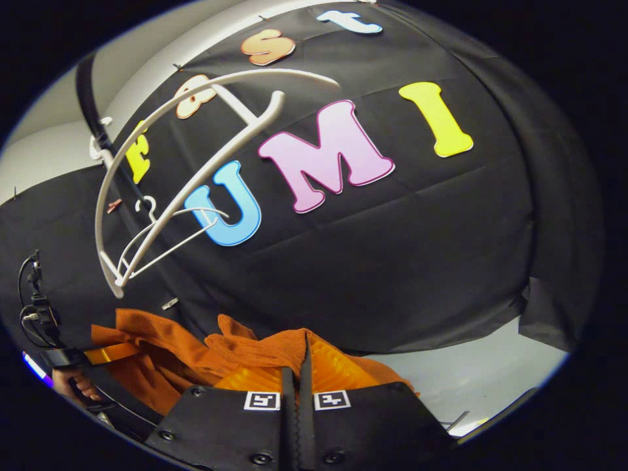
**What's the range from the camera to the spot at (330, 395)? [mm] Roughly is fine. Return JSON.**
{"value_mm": 59}

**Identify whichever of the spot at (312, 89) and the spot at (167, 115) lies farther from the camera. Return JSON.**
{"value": "spot at (167, 115)"}

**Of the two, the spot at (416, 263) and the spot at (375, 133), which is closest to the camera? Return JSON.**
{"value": "spot at (375, 133)"}

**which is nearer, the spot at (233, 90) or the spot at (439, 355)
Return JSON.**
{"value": "spot at (233, 90)"}

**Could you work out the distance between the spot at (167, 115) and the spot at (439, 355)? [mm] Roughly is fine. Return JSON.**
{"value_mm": 1917}

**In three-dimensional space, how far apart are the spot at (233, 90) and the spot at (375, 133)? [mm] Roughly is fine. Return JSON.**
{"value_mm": 533}

